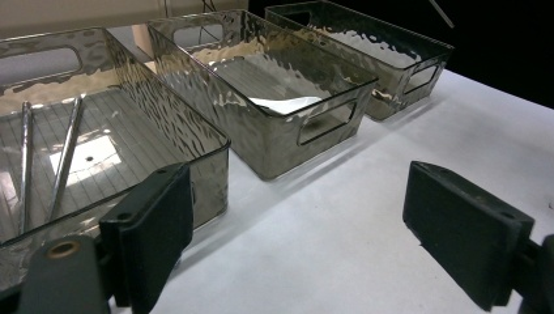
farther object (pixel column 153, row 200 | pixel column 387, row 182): Pixel column 387, row 182.
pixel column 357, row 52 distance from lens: 363 millimeters.
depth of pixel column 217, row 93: 282 millimeters.
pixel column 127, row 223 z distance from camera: 61 millimeters.
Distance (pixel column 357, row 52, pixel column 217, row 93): 194 millimeters.
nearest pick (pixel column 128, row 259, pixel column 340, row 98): Pixel column 128, row 259.
